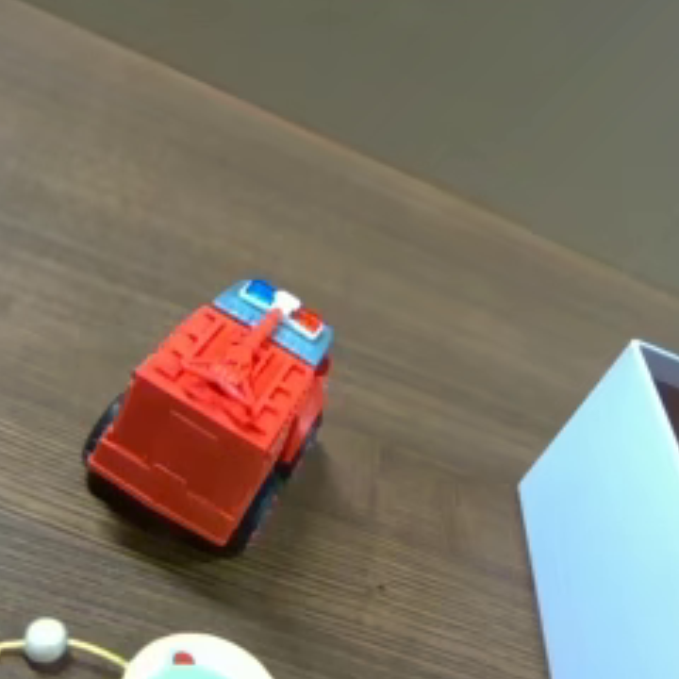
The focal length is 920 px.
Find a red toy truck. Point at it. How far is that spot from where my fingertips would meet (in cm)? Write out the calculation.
Where the fingertips would meet: pixel (343, 618), depth ≈ 9.5 cm
Red toy truck: pixel (202, 434), depth ≈ 27.0 cm
Forward = object depth - fingertip depth = 27.0 - 9.5 = 17.5 cm
Right of the fingertips ≈ -4.3 cm
Down from the fingertips ≈ 0.8 cm
Total distance = sqrt(forward^2 + right^2 + down^2) = sqrt(17.5^2 + (-4.3)^2 + 0.8^2) = 18.0 cm
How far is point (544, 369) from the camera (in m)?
0.507
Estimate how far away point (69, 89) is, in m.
0.520
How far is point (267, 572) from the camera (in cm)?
31.3
